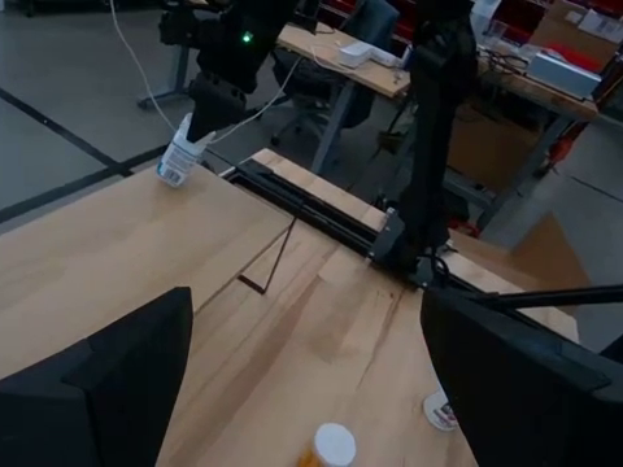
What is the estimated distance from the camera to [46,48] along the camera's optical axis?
9.933 ft

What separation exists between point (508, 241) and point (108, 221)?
287.1 cm

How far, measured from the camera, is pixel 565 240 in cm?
179.9

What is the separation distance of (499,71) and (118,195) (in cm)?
209.6

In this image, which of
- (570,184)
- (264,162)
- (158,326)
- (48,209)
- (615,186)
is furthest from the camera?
(615,186)

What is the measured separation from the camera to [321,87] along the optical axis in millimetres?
2752

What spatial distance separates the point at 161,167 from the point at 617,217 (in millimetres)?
4483

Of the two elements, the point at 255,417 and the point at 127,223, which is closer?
the point at 127,223

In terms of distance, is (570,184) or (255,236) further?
(570,184)

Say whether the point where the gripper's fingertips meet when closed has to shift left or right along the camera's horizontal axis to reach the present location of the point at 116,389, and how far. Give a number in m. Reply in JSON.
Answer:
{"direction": "left", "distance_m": 0.031}

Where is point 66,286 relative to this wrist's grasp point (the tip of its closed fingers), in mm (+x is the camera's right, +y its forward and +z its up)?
(-225, 256, -28)

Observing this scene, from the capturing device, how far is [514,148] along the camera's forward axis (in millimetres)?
2407

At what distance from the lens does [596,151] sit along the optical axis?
5.312m

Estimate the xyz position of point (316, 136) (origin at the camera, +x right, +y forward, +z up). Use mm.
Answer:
(28, 3251, 743)

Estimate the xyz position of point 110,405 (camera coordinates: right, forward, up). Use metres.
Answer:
(-0.031, 0.061, -0.026)

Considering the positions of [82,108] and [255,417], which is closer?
[255,417]

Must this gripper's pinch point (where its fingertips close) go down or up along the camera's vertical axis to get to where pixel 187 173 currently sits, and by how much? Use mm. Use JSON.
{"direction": "up", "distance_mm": 95}

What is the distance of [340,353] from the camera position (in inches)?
24.23

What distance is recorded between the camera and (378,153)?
11.103 feet

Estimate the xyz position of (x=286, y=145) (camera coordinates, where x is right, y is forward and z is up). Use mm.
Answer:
(-186, 2983, 621)

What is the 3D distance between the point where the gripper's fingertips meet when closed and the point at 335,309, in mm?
582

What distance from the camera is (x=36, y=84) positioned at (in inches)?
102.23

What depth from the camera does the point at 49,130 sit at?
2.290 meters

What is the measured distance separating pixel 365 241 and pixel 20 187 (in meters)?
1.843

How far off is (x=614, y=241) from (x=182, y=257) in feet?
12.967

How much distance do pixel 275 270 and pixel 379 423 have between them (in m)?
0.281

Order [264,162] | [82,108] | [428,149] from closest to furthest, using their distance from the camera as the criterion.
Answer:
[428,149] → [264,162] → [82,108]
